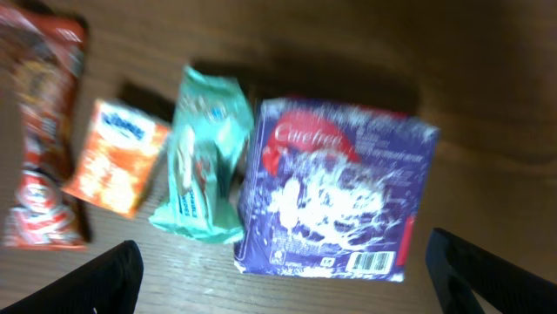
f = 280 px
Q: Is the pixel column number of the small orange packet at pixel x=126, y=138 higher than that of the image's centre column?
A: no
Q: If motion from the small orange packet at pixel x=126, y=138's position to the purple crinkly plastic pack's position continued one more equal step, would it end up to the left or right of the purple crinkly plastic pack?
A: right
